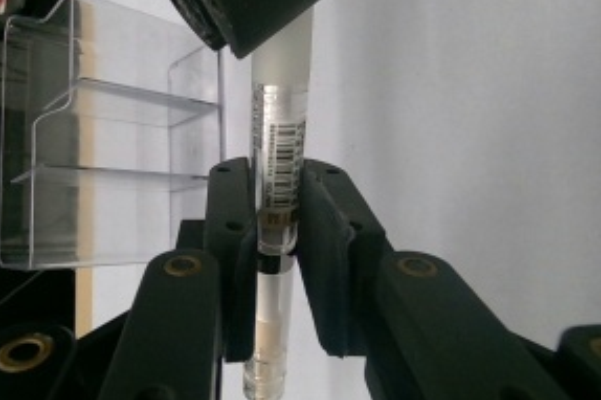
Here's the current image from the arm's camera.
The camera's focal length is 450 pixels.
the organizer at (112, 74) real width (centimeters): 11.4
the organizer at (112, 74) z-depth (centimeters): 21.1
